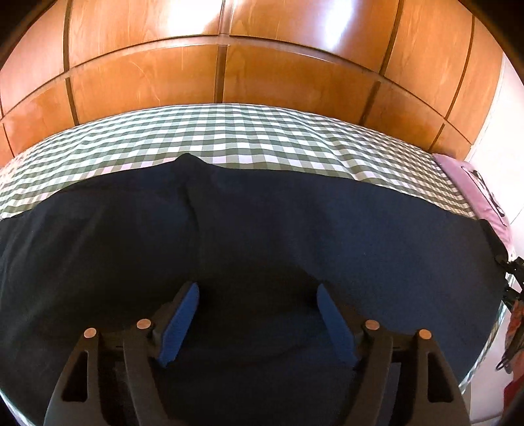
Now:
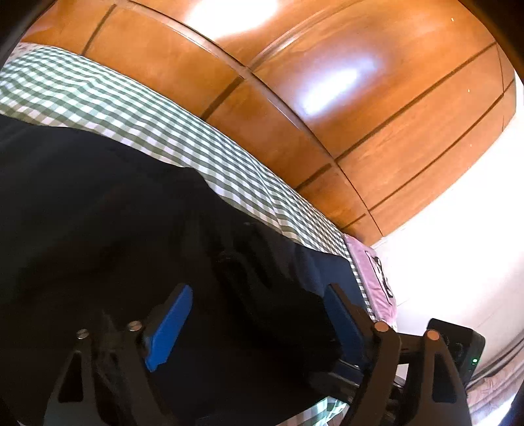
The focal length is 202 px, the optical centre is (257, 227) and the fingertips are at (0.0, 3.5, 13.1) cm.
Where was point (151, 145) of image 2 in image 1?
[152, 155]
